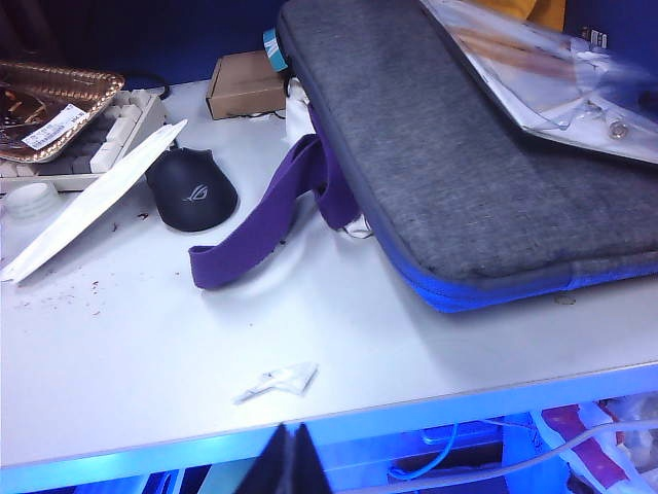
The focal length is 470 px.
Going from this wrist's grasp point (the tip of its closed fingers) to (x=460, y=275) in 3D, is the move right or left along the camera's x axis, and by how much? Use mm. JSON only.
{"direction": "right", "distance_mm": 67}

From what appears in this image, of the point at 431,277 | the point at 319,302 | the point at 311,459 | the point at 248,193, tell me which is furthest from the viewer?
the point at 248,193

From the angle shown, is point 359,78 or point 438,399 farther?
point 359,78

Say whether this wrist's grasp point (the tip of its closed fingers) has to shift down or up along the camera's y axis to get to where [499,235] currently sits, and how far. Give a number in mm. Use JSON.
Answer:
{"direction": "up", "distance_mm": 42}

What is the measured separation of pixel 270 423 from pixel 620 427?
0.21 meters

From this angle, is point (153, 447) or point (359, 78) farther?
point (359, 78)

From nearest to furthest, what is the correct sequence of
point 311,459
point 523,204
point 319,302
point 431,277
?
point 311,459 < point 431,277 < point 523,204 < point 319,302

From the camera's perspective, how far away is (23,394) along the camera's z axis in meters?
0.27

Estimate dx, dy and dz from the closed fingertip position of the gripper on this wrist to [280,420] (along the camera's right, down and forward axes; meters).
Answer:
(-0.019, 0.051, 0.141)

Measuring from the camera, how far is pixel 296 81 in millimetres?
431

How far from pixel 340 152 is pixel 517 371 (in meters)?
0.17

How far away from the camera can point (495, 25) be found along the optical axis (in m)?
0.42

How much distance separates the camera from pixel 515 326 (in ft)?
0.87

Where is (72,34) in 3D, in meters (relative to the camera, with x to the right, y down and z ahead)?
(-0.356, -0.286, 0.636)

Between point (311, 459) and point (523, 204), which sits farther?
point (523, 204)

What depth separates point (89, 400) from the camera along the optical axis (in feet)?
0.86

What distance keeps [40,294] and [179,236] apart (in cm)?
10.5

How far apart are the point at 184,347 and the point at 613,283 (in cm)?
26.0

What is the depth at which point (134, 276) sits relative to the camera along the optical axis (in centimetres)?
34.6

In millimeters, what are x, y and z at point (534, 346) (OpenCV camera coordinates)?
(107, 54, 253)

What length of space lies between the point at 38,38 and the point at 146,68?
134mm

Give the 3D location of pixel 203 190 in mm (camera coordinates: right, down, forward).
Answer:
(-104, -43, 370)

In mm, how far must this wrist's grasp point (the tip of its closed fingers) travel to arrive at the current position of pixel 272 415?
154

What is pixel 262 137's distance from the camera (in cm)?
51.6

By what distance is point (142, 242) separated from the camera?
38.0cm

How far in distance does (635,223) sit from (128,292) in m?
0.32

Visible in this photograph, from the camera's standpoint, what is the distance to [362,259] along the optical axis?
326mm
